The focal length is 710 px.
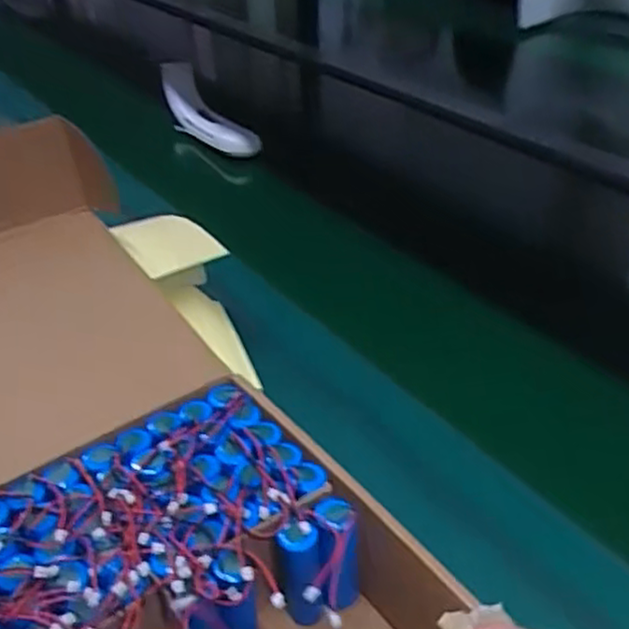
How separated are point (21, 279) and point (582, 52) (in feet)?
3.61

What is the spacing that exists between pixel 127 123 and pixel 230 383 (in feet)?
2.46

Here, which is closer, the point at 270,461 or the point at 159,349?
the point at 270,461

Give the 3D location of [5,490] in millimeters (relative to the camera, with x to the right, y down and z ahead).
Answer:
(-152, 86, 341)

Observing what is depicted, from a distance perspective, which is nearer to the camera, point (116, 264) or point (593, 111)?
point (116, 264)

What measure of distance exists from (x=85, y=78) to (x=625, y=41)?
89.1 centimetres

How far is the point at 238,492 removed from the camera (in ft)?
1.11

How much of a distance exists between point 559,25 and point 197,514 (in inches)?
46.80

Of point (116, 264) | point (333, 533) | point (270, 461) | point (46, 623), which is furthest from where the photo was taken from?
point (116, 264)

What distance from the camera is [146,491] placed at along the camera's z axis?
0.34 metres

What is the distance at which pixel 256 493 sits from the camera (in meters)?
0.34

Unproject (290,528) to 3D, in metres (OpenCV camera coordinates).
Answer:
(-0.011, 0.097, 0.318)

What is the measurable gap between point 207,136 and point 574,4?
2.985ft

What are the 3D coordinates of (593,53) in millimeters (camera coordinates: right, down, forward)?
(479, -449, 1244)

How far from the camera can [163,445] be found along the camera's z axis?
0.36 metres

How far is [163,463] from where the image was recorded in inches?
14.06

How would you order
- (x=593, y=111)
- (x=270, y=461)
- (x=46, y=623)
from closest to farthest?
(x=46, y=623) → (x=270, y=461) → (x=593, y=111)

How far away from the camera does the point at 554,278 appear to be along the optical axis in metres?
1.47

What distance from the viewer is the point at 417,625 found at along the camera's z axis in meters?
0.32

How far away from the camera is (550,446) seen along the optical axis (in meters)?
0.67

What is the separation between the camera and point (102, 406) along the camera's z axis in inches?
19.52

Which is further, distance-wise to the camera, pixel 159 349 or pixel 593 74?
pixel 593 74

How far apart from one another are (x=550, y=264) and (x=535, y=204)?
19.6 centimetres
